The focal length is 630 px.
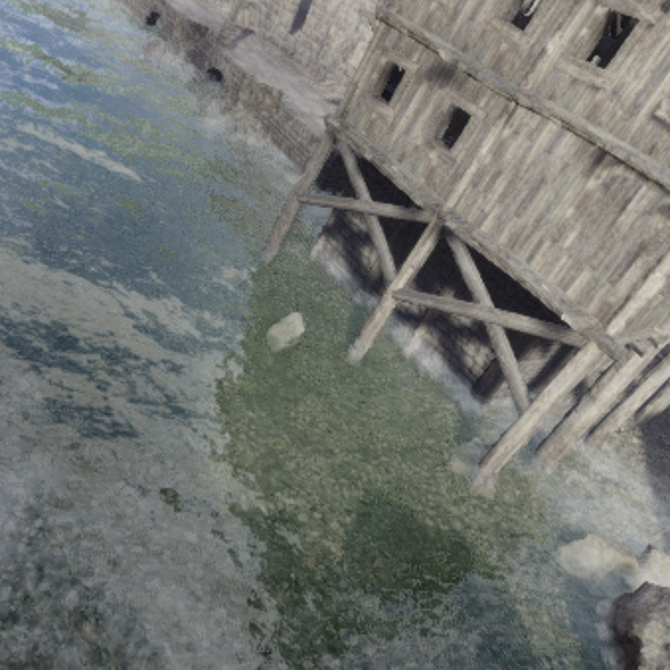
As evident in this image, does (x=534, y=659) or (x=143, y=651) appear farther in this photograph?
(x=534, y=659)

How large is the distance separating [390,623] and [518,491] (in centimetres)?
582

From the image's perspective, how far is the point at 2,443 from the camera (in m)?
10.3

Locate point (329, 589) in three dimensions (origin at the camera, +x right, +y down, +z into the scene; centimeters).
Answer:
(-16, 459, 1125)

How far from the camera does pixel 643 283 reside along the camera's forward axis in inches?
512

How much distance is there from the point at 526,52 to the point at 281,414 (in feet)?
30.6

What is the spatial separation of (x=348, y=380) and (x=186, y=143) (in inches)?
546

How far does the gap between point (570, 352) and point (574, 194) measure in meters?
6.17

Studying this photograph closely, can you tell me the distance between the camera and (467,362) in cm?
1811

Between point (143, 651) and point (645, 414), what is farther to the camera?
point (645, 414)

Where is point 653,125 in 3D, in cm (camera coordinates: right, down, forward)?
(560, -375, 1290)

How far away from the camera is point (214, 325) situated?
16.4 meters

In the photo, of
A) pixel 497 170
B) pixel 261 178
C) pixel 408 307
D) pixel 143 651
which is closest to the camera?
pixel 143 651

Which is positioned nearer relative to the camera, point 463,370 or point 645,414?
point 463,370

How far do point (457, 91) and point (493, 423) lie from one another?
839cm

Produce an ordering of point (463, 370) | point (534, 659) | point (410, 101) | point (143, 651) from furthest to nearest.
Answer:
point (463, 370)
point (410, 101)
point (534, 659)
point (143, 651)

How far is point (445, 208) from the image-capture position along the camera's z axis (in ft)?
51.8

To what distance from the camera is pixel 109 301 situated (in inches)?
601

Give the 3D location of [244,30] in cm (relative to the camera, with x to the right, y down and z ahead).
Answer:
(-550, -1750, 3718)

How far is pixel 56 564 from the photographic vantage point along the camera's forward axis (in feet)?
29.6

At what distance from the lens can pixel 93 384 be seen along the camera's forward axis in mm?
12640

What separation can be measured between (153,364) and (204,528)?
4.47m

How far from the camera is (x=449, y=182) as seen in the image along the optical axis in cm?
1582
